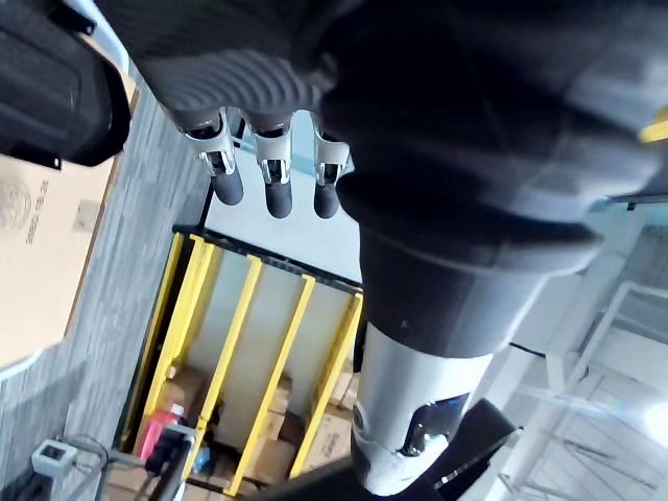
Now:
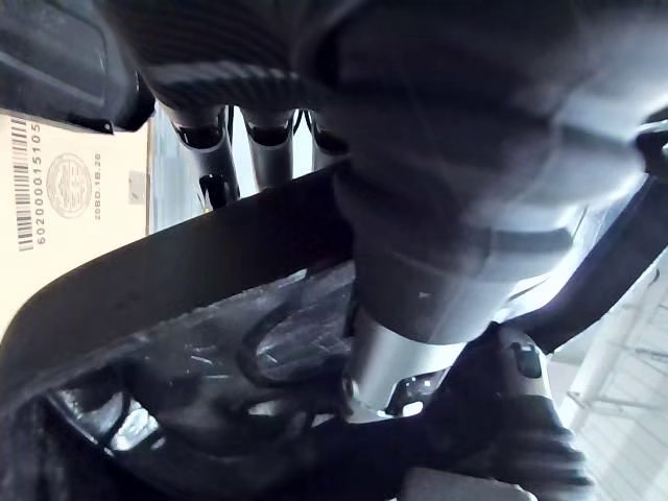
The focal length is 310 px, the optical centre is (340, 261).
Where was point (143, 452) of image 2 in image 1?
out of view
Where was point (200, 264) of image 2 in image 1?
moved
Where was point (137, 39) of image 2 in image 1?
on the gripper
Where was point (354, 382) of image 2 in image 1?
on the gripper
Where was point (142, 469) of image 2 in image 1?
out of view
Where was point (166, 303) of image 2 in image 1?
moved
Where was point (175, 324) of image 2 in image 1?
moved
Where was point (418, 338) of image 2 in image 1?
on the gripper
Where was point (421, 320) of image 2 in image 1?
on the gripper
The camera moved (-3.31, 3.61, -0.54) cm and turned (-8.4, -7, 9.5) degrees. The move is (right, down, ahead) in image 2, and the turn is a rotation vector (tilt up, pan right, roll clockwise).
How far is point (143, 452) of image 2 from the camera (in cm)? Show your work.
Same point in image 1: out of view, so can't triangulate
Depth by eye ≈ 12.7 cm
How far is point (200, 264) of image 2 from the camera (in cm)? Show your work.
Same point in image 1: it moved, so can't triangulate
Depth by eye ≈ 9.2 cm
